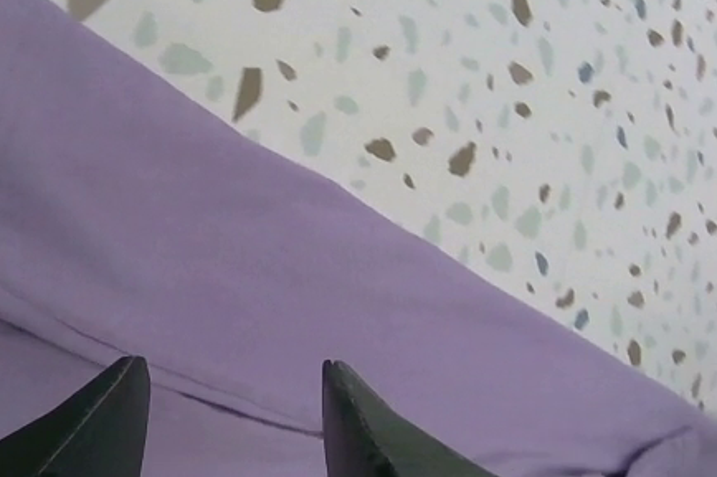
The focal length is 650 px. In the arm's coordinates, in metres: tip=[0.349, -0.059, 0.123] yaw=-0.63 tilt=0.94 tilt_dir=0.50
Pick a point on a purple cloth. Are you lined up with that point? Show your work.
Purple cloth: pixel (38, 217)
Going straight down, the gripper lands at: (91, 322)
Error right in the image ~ -0.020 m
Error up in the image ~ 0.040 m
Image right, in the arm's axes = (cos(yaw), sin(yaw)) = (cos(-0.63), sin(-0.63)) = (0.808, -0.589)
Image up, in the arm's axes = (-sin(yaw), cos(yaw)) = (0.589, 0.808)
Move = error right * image right + error up * image up = -0.020 * (0.808, -0.589) + 0.040 * (0.589, 0.808) = (0.007, 0.044) m
New position = tip + move = (0.349, -0.059) + (0.007, 0.044) = (0.356, -0.015) m
Distance to move = sqrt(0.007**2 + 0.044**2) = 0.045 m
Lined up (within 0.02 m)? 0.045 >= 0.02, so no
